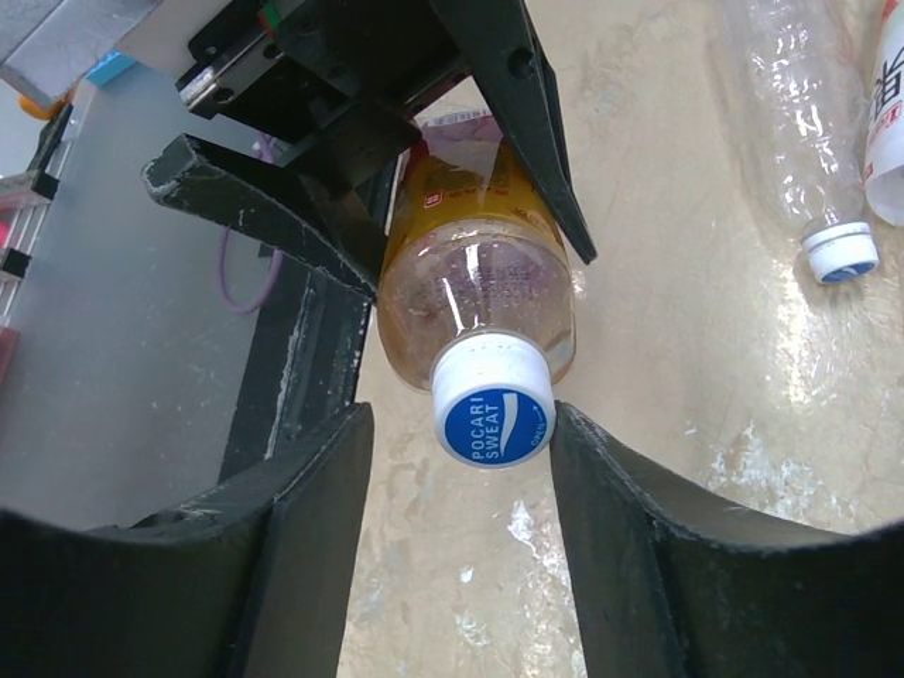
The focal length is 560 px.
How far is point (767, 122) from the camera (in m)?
0.315
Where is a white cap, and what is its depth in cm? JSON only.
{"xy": [495, 403], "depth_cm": 12.7}
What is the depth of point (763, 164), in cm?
32.1
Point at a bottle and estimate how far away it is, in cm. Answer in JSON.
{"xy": [475, 314], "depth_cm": 14.9}
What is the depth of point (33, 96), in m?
0.105
